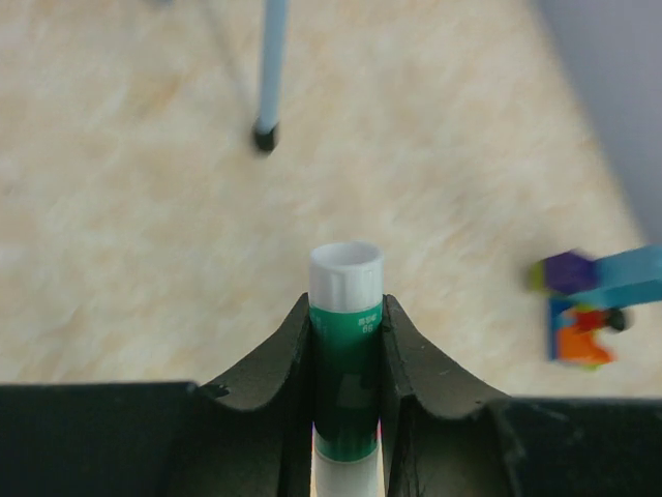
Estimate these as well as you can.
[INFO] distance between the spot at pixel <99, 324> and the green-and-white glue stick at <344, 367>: 224 mm
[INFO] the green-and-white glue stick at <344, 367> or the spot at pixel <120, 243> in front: the green-and-white glue stick at <344, 367>
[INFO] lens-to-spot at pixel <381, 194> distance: 405 mm
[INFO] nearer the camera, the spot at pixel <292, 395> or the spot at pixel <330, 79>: the spot at pixel <292, 395>
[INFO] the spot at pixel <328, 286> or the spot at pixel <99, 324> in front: the spot at pixel <328, 286>
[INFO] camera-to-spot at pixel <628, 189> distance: 629 mm
